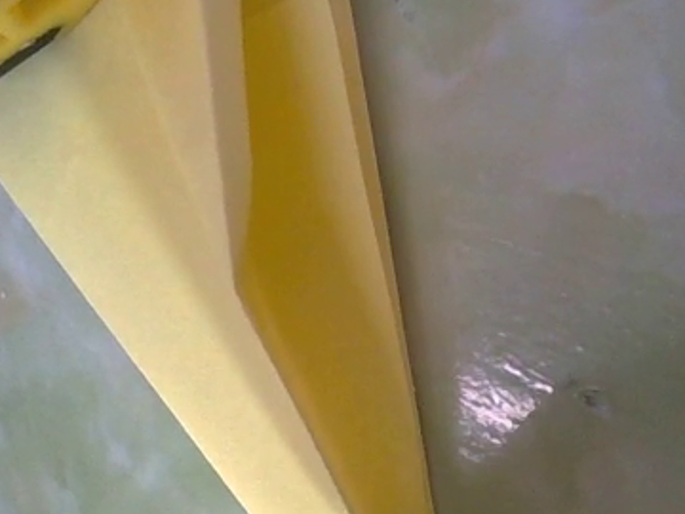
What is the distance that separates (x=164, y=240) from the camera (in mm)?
117

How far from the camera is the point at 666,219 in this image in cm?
6.5

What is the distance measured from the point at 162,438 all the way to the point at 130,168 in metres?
0.047

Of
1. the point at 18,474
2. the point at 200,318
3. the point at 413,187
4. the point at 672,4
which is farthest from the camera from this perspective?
the point at 18,474

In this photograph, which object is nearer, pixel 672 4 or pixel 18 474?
pixel 672 4

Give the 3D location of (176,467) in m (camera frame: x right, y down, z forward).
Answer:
(-0.029, 0.037, 0.128)

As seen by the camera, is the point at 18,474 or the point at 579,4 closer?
the point at 579,4

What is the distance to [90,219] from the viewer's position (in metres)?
0.131

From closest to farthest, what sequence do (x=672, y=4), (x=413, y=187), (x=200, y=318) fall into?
(x=672, y=4) → (x=413, y=187) → (x=200, y=318)

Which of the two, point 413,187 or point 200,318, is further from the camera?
point 200,318

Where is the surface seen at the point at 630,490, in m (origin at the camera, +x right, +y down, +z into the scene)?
(0.029, 0.023, 0.070)

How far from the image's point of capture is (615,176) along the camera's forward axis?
0.221 ft

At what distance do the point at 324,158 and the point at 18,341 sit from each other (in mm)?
107

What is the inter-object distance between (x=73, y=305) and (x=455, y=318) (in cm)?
8.9

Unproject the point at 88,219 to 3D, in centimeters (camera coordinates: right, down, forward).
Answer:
(-4.4, -0.6, 13.1)

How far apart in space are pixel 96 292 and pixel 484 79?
0.087m

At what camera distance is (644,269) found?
67 millimetres

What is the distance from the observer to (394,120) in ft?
0.276

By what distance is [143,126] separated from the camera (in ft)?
0.376

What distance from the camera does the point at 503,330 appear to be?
7.8 centimetres

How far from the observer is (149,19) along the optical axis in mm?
108

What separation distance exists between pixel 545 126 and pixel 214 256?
0.055 metres

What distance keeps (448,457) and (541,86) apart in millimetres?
43
